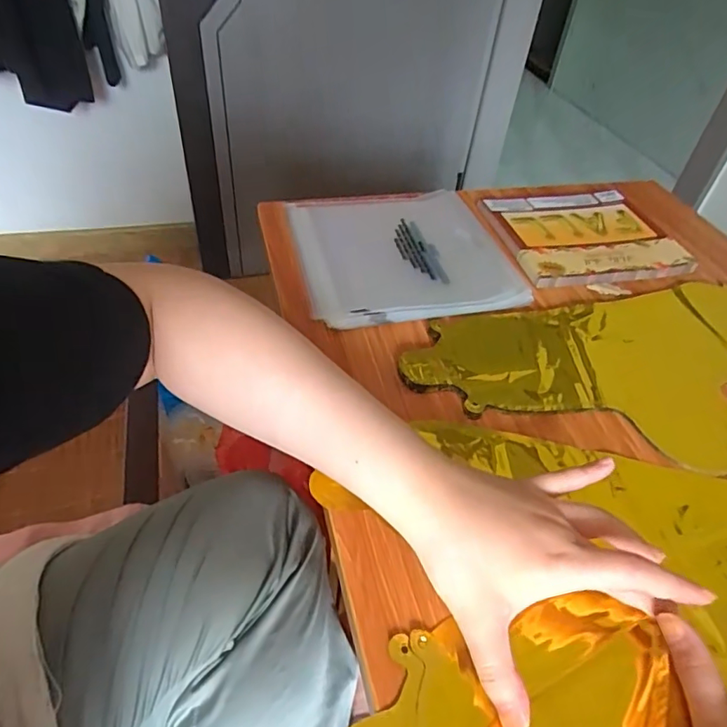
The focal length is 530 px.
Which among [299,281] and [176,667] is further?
[299,281]

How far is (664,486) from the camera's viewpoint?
38.0cm

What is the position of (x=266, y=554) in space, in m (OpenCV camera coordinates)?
(-0.088, 0.172, 0.475)

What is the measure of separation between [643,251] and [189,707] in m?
0.623

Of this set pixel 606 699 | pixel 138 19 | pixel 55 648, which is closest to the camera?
pixel 606 699

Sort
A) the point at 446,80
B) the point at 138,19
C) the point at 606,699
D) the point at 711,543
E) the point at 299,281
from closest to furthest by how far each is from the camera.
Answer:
1. the point at 606,699
2. the point at 711,543
3. the point at 299,281
4. the point at 138,19
5. the point at 446,80

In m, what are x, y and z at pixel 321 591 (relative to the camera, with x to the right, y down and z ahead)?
(-0.040, 0.217, 0.501)

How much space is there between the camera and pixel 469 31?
4.588 feet

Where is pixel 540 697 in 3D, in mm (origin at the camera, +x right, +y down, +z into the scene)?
(95, 178, 281)

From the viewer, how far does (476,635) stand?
11.00 inches

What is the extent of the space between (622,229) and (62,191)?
161.4cm

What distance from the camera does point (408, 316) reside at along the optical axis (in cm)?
48.5

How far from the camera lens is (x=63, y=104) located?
4.193 feet

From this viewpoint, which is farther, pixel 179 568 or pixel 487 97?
pixel 487 97

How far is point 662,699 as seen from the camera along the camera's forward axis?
273mm

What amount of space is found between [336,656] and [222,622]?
4.62 inches

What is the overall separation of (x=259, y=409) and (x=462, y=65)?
4.880 feet

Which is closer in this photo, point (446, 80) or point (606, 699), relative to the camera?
point (606, 699)

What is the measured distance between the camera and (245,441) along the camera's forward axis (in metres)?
0.616

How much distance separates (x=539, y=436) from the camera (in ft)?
1.345

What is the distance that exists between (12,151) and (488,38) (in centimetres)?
135.9

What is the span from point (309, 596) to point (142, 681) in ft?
0.483

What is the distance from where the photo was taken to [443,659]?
29.2cm
